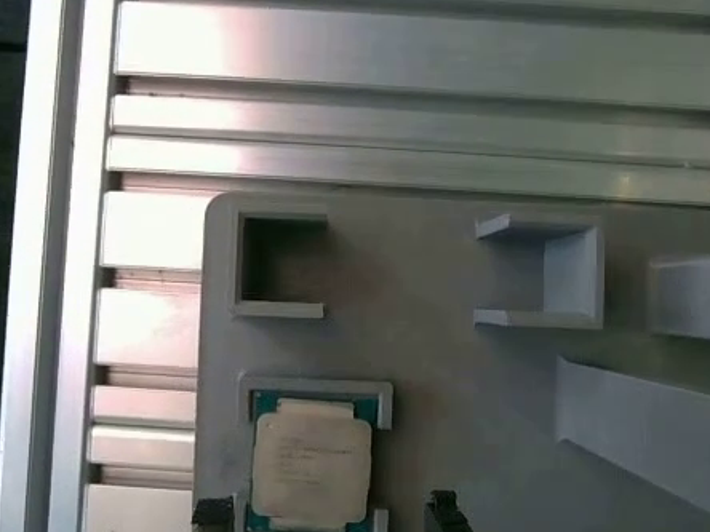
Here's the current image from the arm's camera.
**What's the camera depth reading for the spot at 674,299?**
24.8 centimetres

**The spot at 683,464 is how far from the spot at 470,83?**
16.1 centimetres

**How much distance lies between the spot at 674,299 and the spot at 245,342, point to point?**
16.3 centimetres

**Which one is closer up, the spot at 245,342 or the spot at 683,464?**
The spot at 683,464

**How far does the spot at 605,424 lie from the point of view of this shot?**
22.4 centimetres

**Quick one: depth of the spot at 470,83?**
26.7 centimetres

**Estimate the true distance between the spot at 317,43 and the spot at 605,424.**
18.1 centimetres

**If I'm looking through this camera, how far away is the spot at 317,43?**
26.2 centimetres

